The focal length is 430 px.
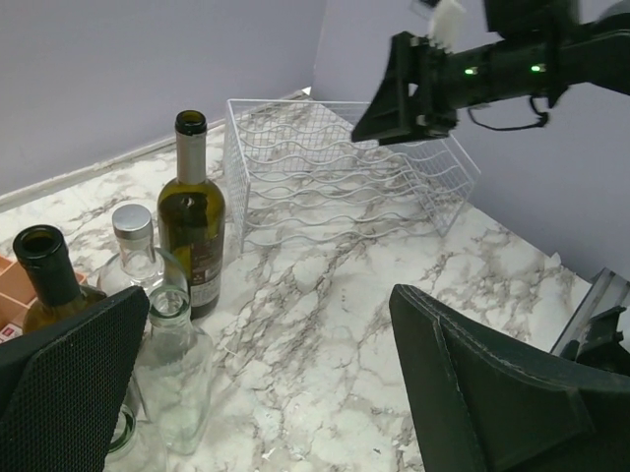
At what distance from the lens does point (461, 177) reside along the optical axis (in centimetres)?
90.0

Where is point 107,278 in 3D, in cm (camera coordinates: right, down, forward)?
(-20.7, 4.3, 41.2)

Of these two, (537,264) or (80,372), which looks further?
(537,264)

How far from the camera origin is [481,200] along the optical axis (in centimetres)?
90.3

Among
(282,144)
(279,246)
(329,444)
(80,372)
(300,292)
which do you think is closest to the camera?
(80,372)

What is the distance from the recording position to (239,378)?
524mm

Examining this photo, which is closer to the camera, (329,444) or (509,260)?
(329,444)

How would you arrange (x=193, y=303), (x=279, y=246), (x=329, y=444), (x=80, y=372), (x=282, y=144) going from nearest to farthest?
1. (x=80, y=372)
2. (x=329, y=444)
3. (x=193, y=303)
4. (x=279, y=246)
5. (x=282, y=144)

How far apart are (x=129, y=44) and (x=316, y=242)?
1.421ft

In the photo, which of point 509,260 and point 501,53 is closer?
point 501,53

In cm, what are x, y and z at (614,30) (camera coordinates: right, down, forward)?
(23.6, -16.2, 35.2)

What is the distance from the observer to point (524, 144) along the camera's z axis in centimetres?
79.6

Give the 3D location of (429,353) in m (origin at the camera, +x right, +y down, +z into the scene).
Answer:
(0.030, 0.031, 0.113)

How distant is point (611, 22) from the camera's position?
35.1 centimetres

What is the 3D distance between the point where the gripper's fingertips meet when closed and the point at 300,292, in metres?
0.491

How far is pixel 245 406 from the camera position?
1.651 ft

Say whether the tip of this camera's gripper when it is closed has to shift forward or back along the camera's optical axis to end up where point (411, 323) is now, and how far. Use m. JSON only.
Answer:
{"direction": "back", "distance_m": 0.019}

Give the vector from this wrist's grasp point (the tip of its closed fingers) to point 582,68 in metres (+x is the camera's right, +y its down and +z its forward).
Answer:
(0.241, -0.162, 0.223)

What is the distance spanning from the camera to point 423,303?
123mm

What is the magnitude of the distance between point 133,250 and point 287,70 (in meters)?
0.727

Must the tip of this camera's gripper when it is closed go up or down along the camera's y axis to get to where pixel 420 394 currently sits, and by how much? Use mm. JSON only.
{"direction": "down", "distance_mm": 24}

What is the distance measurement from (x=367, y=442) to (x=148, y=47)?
672 millimetres

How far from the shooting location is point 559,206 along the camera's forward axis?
2.641ft

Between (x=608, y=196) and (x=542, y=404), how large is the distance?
825mm

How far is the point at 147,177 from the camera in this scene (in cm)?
73.2

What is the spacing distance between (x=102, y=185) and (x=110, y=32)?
239 mm

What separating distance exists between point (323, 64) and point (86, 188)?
0.622 meters
